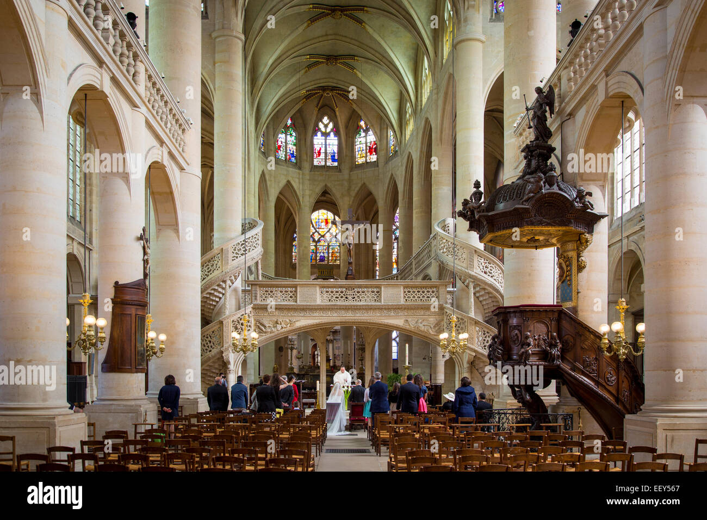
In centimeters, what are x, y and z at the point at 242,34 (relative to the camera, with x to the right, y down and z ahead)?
(-426, -867, 2922)

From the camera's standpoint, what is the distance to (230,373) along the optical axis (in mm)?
24297

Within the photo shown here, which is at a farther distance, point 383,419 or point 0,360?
point 383,419

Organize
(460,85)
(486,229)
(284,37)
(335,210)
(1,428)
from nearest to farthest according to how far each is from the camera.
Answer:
(1,428)
(486,229)
(460,85)
(284,37)
(335,210)

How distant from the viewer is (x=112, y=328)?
1307cm

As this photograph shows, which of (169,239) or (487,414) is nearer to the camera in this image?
(487,414)

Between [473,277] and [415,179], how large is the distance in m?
14.8

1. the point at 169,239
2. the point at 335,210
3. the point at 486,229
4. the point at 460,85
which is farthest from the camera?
the point at 335,210

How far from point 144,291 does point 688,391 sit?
9.18 metres

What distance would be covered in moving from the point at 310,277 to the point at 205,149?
11645 mm

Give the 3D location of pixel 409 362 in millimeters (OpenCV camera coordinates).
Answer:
(2803, 5155, 38188)

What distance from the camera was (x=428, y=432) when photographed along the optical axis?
11.3 metres

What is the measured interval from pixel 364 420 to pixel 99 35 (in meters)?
12.3

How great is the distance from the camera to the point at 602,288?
13453 mm

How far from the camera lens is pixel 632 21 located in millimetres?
10523

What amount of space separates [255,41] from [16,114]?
1025 inches

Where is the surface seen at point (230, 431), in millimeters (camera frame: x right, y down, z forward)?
(-1714, 2391, 10617)

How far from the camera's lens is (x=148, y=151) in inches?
590

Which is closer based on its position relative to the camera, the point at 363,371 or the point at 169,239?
the point at 169,239

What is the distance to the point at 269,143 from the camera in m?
47.9

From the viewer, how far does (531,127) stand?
13.4m

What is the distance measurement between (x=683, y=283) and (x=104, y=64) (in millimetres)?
8970

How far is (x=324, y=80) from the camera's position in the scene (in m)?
45.4
